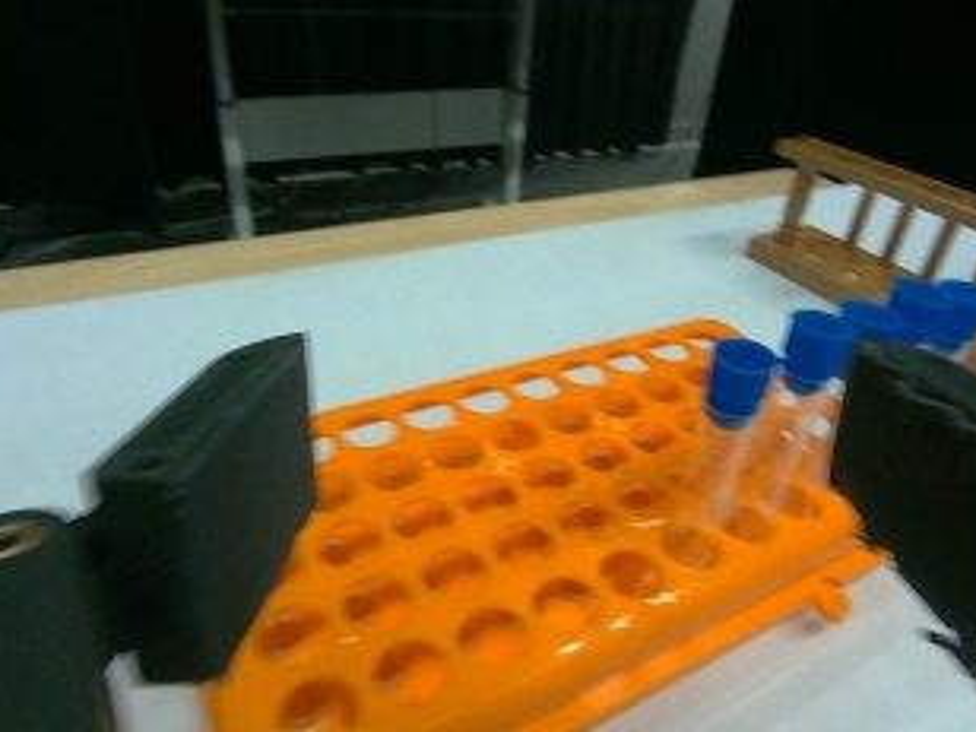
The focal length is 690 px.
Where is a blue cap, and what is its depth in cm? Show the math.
Location: (746, 359)
Edges: (732, 427), (747, 340)
Size in the image = √((747 − 732)² + (427 − 340)²) = 88 px
Physical size ≈ 2.4 cm
Distance = focal length × physical size / size in the image = 690 × 2.4 / 88 = 18.8 cm
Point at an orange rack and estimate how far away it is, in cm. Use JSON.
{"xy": [489, 603], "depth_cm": 18.2}
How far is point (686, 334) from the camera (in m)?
0.312
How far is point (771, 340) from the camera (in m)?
0.409
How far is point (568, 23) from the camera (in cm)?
231.1
